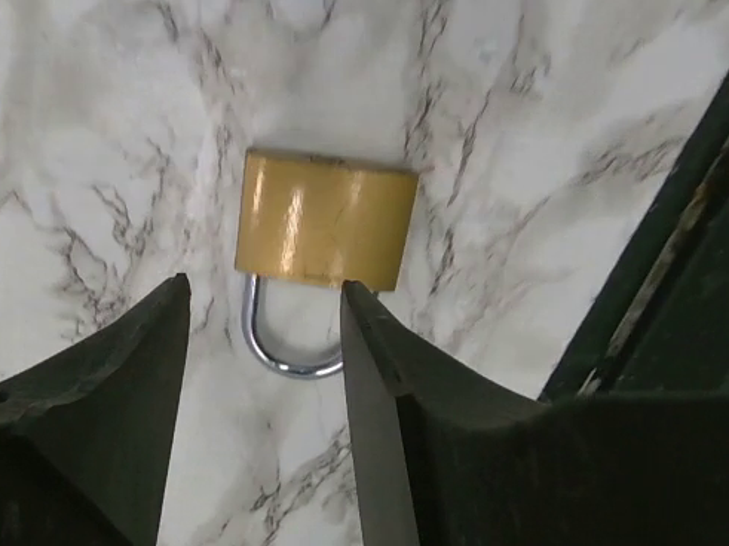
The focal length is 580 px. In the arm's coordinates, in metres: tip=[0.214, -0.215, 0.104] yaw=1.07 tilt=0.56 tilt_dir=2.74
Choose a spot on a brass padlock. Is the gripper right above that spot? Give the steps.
Brass padlock: pixel (324, 220)
Spot straight below the gripper: (286, 210)
Offset right in the picture ≈ 0.014 m
Offset up in the picture ≈ -0.004 m
Picture right, in the arm's axes = (cos(yaw), sin(yaw)) = (cos(1.07), sin(1.07)) = (0.480, 0.877)
Picture up, in the arm's axes = (-sin(yaw), cos(yaw)) = (-0.877, 0.480)
Move = offset right × picture right + offset up × picture up = 0.014 × (0.480, 0.877) + (-0.004) × (-0.877, 0.480) = (0.010, 0.010) m
Goal = tip + move = (0.214, -0.215) + (0.010, 0.010) = (0.224, -0.205) m
Distance to move = √(0.010² + 0.010²) = 0.014 m
Lined up (within 0.02 m)? 0.014 < 0.02, so yes
